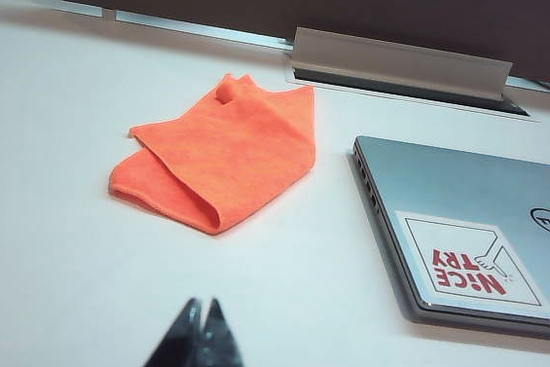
Tell me whether the closed silver-grey Dell laptop at pixel <458, 227> sits left of the fingers.
Answer:
no
What is the depth gap between the gripper fingertips and the orange rag at pixel <220, 156>, along the approach direction only? A rough figure will do.
Answer:
300 mm
